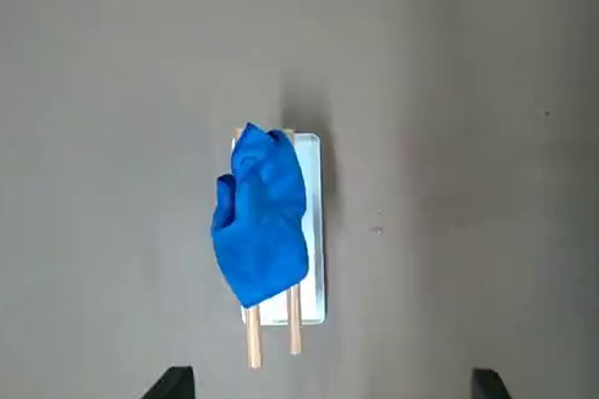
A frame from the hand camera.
which direction should the robot hand go, and how much, to face the blue rag @ [263, 231] straight on
A: left 8 cm and up 1 cm
B: right 8 cm and up 1 cm
=> A
Is the fingertip distance to the rag rack @ [295, 320] shorter than 20 cm?
A: Yes
B: No
=> B
How much distance separates the camera from the blue rag @ [263, 231]?
A: 63 cm
B: 29 cm
C: 43 cm
D: 20 cm
=> C
